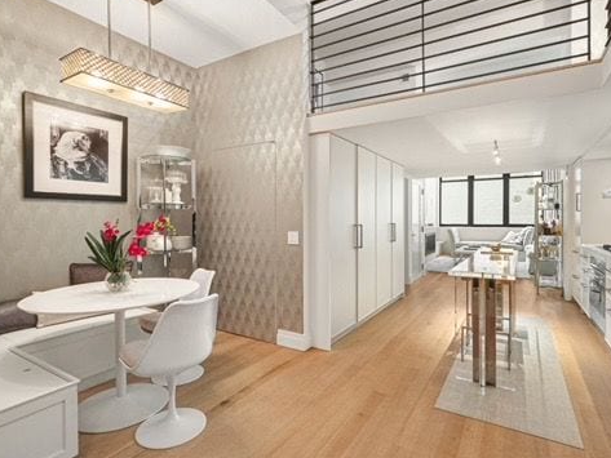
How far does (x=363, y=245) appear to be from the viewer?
4.19 meters

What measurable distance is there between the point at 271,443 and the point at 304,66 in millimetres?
3236

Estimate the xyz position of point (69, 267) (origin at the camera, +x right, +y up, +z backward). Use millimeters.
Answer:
(-2168, -349, -3148)

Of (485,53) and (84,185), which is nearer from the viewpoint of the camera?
(84,185)

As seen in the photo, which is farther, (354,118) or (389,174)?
(389,174)

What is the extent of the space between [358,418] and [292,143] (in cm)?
252

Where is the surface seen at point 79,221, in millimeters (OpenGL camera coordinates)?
(-2119, 80, -3200)

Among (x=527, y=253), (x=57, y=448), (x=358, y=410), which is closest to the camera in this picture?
(x=57, y=448)

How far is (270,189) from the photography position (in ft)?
11.8

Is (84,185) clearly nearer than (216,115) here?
Yes

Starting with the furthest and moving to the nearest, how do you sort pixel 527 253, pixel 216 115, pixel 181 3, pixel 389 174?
pixel 527 253 → pixel 389 174 → pixel 216 115 → pixel 181 3

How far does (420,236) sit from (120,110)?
6.11m

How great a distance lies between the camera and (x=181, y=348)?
190 centimetres

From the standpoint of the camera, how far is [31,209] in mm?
2910

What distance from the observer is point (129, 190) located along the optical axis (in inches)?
142

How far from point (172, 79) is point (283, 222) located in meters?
2.20

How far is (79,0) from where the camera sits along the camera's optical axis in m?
2.93

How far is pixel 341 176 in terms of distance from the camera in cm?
367

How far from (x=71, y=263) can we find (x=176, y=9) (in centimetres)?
255

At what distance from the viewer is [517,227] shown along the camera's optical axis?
9832mm

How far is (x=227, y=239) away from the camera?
398 centimetres

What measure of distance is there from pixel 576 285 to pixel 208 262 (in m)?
5.34

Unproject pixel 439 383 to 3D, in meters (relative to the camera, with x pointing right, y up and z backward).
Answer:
(1.10, -1.26, -2.73)
